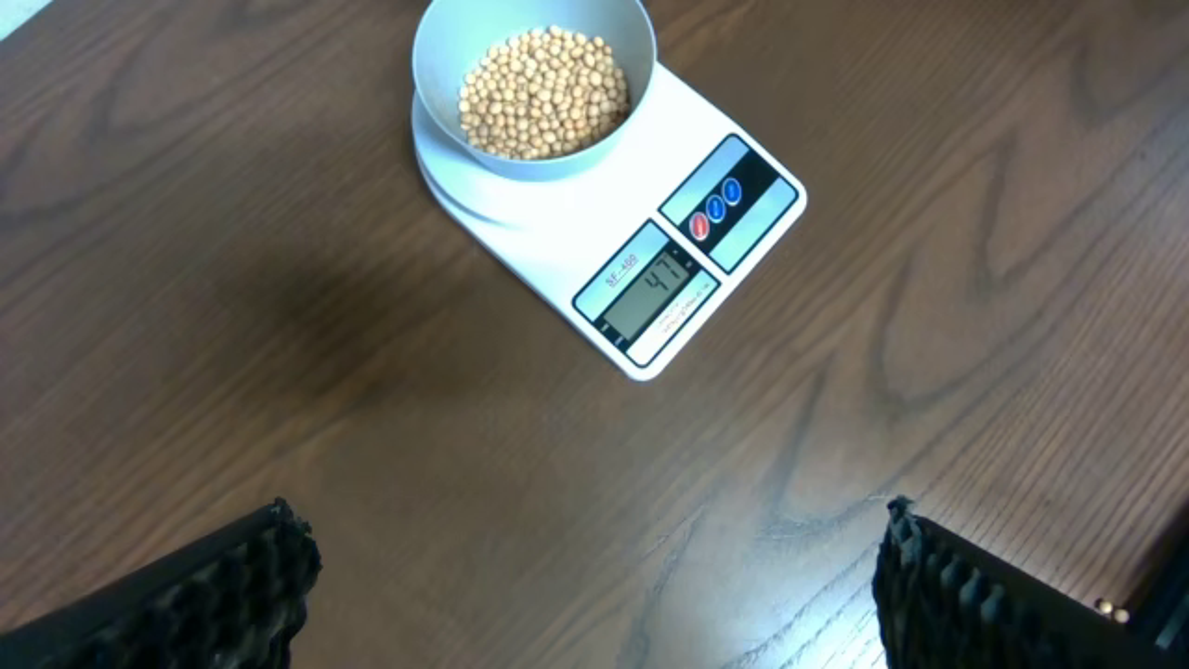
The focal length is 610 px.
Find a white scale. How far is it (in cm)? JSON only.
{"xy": [634, 240], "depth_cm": 34.1}
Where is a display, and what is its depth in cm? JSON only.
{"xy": [662, 279], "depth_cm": 34.0}
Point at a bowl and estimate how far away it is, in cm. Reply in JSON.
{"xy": [448, 62], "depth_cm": 32.0}
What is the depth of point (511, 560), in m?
0.325
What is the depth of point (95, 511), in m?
0.329
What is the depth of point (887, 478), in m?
0.335
